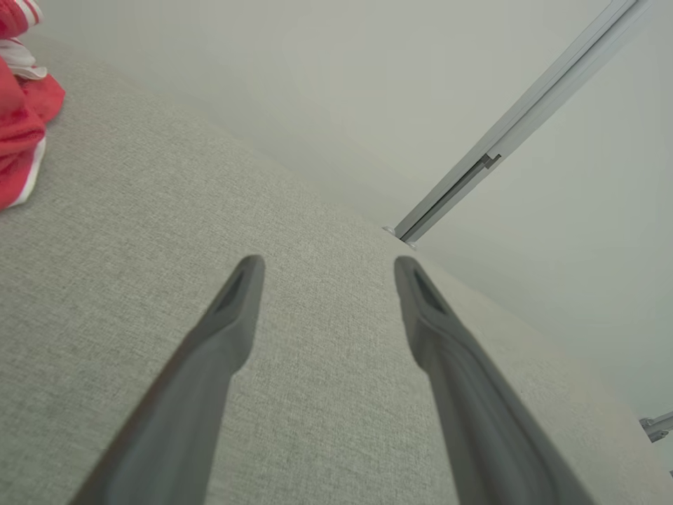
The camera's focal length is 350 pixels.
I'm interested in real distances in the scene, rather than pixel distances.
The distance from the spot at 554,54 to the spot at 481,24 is 13.8 cm.
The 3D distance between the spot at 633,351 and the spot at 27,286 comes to 123.2 cm.
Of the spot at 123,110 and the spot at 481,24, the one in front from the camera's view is the spot at 123,110.
